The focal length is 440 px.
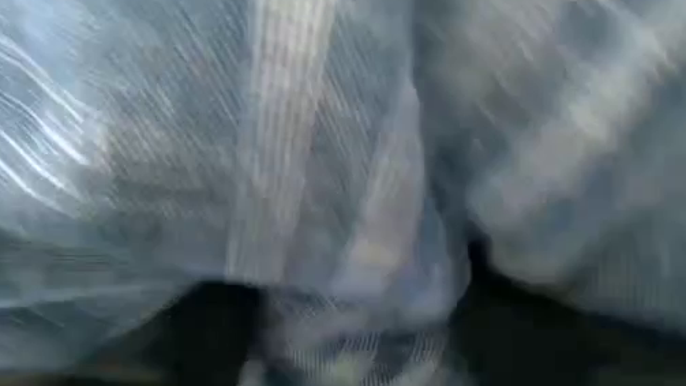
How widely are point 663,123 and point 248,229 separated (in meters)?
0.080

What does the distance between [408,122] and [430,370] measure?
0.189 ft

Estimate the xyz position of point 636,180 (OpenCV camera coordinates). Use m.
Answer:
(0.056, -0.002, 0.088)

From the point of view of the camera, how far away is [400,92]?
81mm

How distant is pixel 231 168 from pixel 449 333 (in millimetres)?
61

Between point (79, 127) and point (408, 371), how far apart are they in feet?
0.282

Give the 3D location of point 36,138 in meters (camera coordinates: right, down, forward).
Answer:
(-0.057, -0.010, 0.078)

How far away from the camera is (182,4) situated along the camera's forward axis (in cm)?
7.4

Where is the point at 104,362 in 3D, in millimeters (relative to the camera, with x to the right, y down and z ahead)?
(-32, 23, 57)

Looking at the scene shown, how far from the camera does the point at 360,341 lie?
0.332 ft

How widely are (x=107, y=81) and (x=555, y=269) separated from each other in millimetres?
92

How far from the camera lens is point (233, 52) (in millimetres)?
77

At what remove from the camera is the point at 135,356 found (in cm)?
5.8

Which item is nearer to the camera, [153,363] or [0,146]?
[153,363]

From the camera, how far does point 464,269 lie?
9.6 centimetres

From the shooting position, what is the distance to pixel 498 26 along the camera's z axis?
0.271ft

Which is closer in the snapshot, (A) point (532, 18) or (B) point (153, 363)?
(B) point (153, 363)

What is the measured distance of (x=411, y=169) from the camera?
8.4cm

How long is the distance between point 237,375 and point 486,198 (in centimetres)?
6.0

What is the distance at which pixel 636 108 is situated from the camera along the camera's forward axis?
8.6cm

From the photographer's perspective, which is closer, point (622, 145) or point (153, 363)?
point (153, 363)
